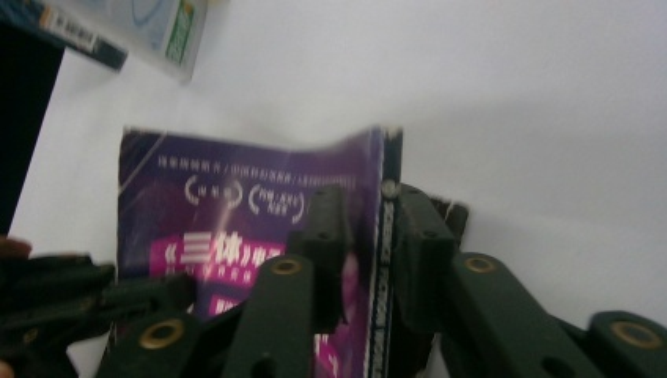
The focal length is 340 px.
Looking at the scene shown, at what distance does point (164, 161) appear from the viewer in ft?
0.59

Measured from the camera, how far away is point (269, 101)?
0.21 metres

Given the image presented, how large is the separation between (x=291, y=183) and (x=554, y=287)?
11.7cm

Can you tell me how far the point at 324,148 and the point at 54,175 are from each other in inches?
14.58

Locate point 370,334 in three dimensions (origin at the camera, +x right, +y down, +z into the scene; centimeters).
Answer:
(0.9, 3.6, 8.5)

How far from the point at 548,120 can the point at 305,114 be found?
118 mm

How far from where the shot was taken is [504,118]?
5.36 inches

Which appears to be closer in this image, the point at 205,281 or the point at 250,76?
the point at 205,281

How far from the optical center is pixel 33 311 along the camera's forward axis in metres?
0.18

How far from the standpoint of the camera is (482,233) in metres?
0.13

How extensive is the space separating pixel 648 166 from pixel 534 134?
35mm

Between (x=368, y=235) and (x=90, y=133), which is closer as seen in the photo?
(x=368, y=235)

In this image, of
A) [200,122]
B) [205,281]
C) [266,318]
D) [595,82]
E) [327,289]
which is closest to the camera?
[266,318]

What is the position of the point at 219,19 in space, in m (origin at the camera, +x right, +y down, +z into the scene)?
(-0.087, -0.130, 0.259)

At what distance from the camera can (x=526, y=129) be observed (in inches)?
5.16

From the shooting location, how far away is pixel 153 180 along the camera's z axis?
18.3 cm

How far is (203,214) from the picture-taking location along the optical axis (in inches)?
7.23

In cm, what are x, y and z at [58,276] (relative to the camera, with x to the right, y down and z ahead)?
(-15.5, 4.9, 19.2)

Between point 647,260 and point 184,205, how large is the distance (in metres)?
0.20

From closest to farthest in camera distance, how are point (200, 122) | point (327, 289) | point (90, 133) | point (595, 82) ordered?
point (327, 289), point (595, 82), point (200, 122), point (90, 133)

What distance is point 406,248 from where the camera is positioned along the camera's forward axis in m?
0.08

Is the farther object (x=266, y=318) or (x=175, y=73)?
(x=175, y=73)

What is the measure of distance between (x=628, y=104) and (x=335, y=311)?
4.74 inches
